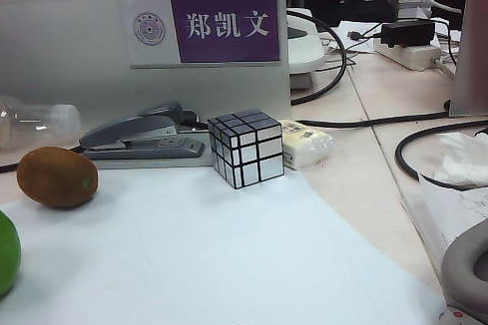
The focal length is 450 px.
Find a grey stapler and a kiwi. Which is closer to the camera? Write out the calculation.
Grey stapler: at (146, 140), depth ≈ 51.8 cm
Kiwi: at (55, 176), depth ≈ 41.4 cm
Depths: 41.4 < 51.8
Closer to the camera: kiwi
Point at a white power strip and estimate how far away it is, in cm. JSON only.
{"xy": [418, 58], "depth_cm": 77.5}
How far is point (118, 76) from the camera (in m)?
0.561
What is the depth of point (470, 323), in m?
0.259
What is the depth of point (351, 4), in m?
2.995
